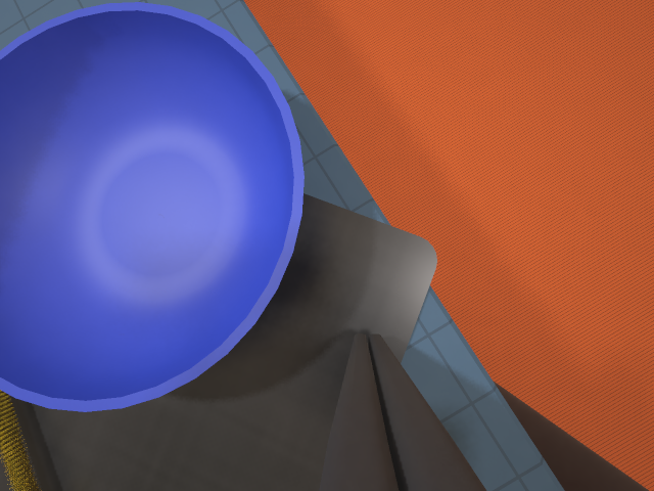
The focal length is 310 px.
Input: The bowl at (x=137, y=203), left of the hand or right of it?
Output: Left.
Input: In this wrist-cam shot, is the bolt right of the fingers? Yes or no?
Output: No.
Input: remaining gripper advance to the bowl (cm)?
Output: ~2.8 centimeters.
